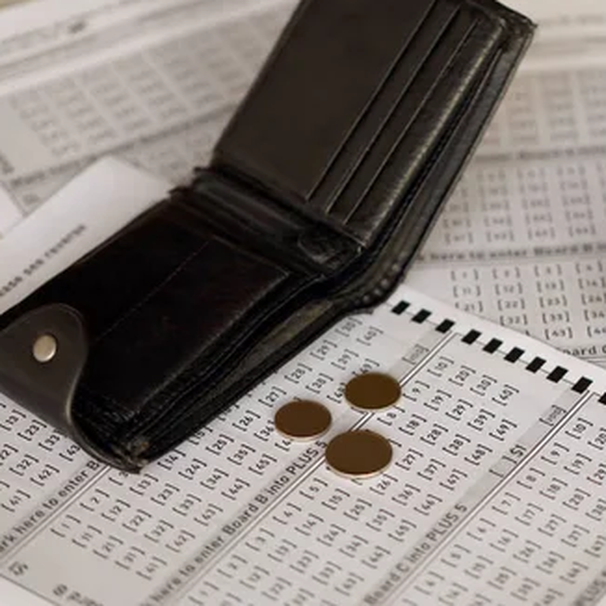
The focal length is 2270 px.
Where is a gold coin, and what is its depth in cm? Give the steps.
Position in the image: (359, 454)
Edges: (326, 454), (391, 452)
Size in pixels = sqrt((391 - 326)^2 + (454 - 452)^2) = 65 px
Real size ≈ 1.9 cm
Depth = focal length * real size / size in pixels = 2270 * 1.9 / 65 = 66.4 cm
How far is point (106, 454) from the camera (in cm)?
64.0
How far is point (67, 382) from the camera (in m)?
0.636
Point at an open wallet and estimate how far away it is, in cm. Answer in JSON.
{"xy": [266, 212], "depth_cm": 70.4}
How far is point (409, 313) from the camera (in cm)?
69.8
